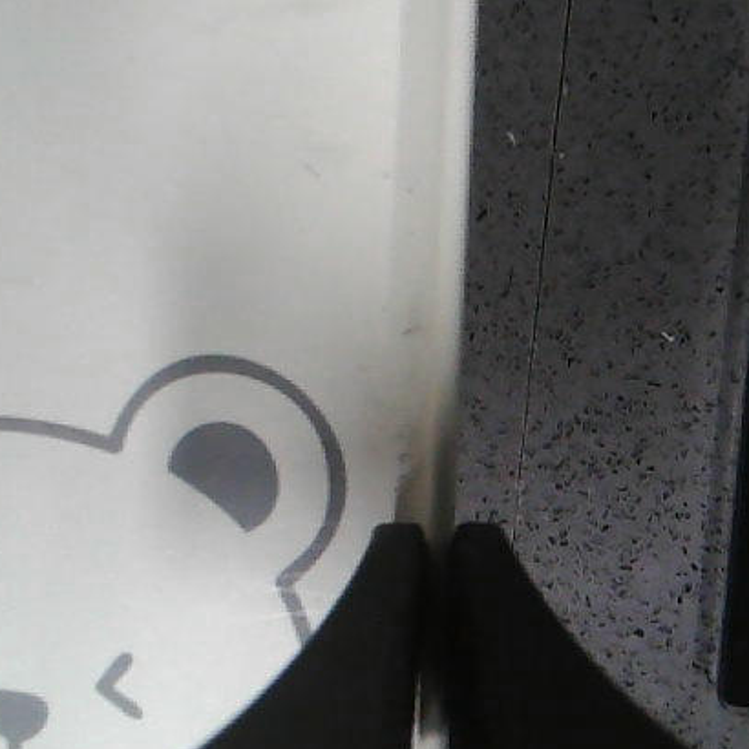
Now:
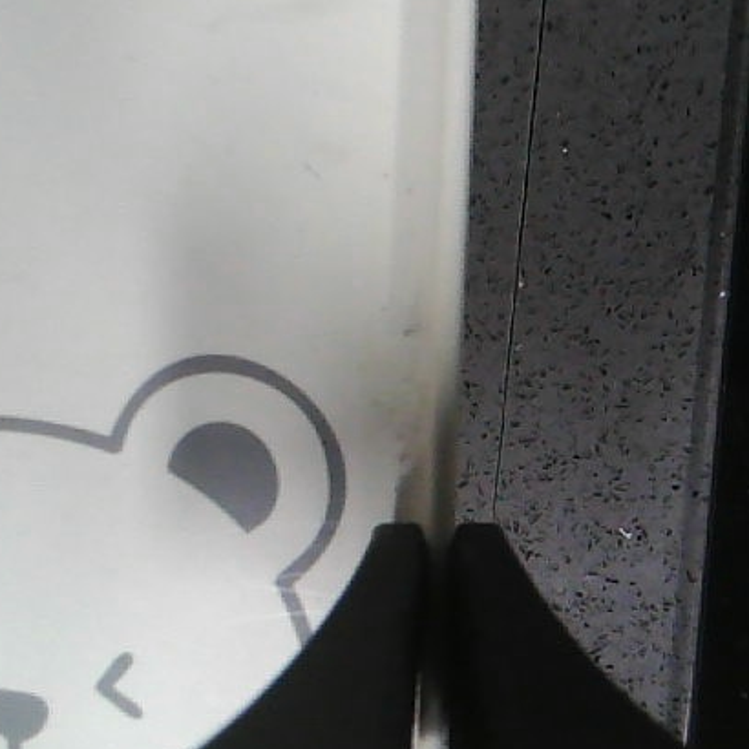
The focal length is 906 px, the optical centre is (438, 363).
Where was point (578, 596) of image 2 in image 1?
[621, 399]
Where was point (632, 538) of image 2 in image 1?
[677, 340]
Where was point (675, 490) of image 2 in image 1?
[719, 291]
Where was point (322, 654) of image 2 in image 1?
on the gripper
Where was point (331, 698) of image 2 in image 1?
on the gripper
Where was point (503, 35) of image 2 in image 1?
out of view
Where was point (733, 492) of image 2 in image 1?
out of view
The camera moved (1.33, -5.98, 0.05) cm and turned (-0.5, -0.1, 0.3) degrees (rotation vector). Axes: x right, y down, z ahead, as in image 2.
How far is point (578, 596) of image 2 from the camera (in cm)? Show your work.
Match in image 1: (621, 399)
Lens distortion: small
With the camera's turn undone = (621, 399) rotated by (0.5, 0.1, -0.3) degrees = (623, 390)
Parallax in y = 390 - 596 = -206 px
Pixels from centre = 390 - 363 = 27 px
Depth = (focal length · move down - pixels from centre · move ahead) / parallax = (906 · (-5.98) - 27 · 0.05) / (-206) = (-5417.88 - 1.35) / (-206) = -5419.23 / (-206) = 26.3 cm
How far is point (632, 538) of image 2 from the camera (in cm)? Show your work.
Match in image 1: (677, 340)
Lens distortion: small
With the camera's turn undone = (677, 340) rotated by (0.5, 0.1, -0.3) degrees = (679, 331)
Parallax in y = 331 - 538 = -207 px
Pixels from centre = 331 - 363 = -32 px
Depth = (focal length · move down - pixels from centre · move ahead) / parallax = (906 · (-5.98) - (-32) · 0.05) / (-207) = (-5417.88 - (-1.6)) / (-207) = -5416.28 / (-207) = 26.2 cm
